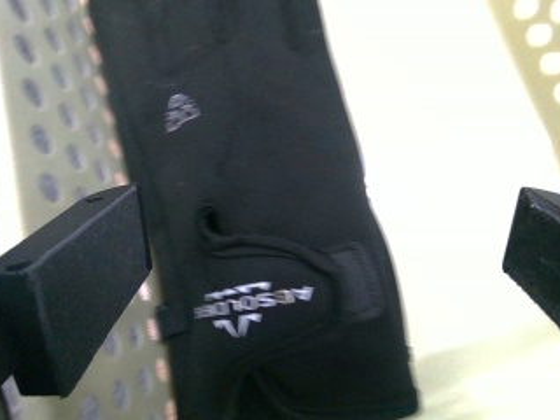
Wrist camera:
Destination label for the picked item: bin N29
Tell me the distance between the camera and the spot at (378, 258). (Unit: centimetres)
13.2 centimetres
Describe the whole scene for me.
A black glove with a wrist strap and pale lettering lies on a bright, pale surface. Perforated, light-coloured sides run along the left and upper right. Two dark gripper fingers show at the left and right edges.
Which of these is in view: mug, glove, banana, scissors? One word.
Glove
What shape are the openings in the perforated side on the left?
They're small rounded ovals.
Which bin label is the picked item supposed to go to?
It's supposed to go to bin N29.
